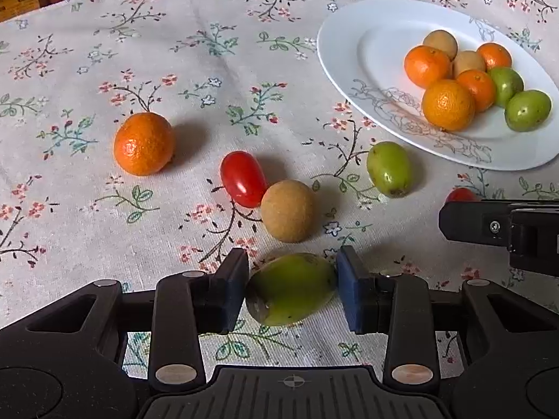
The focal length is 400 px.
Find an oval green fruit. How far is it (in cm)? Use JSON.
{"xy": [295, 285], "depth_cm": 13.7}
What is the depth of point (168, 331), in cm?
7.4
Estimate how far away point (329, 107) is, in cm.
26.1
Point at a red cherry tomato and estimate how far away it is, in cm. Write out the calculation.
Location: (241, 175)
Opposite edges: (232, 152), (254, 207)
Span in pixels = √((254 - 232)² + (207 - 152)²) = 59 px
Actual span ≈ 3.0 cm
Distance = focal length × actual span / span in pixels = 400 × 3.0 / 59 = 20.3 cm
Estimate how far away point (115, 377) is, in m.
0.056
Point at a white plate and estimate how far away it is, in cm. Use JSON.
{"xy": [364, 41], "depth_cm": 30.5}
